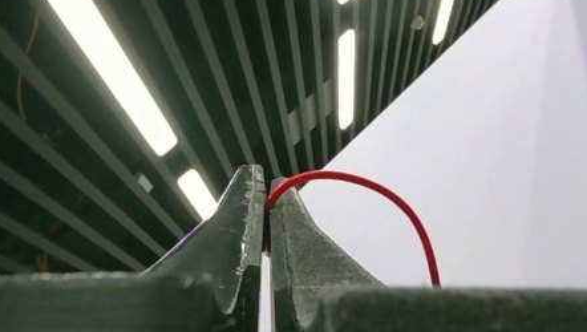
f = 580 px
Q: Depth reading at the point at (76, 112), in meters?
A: 2.03 m.
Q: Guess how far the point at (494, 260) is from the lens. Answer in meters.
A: 0.76 m.
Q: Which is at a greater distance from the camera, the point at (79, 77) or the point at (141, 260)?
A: The point at (141, 260).
